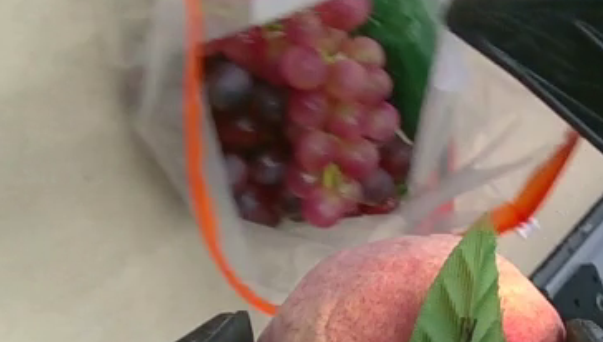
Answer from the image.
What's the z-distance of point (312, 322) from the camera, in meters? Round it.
0.14
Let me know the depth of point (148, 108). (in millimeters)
346
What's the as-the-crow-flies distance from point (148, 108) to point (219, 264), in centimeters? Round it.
8
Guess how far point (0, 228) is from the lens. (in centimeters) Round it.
31
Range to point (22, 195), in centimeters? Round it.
32
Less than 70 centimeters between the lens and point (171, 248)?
yes
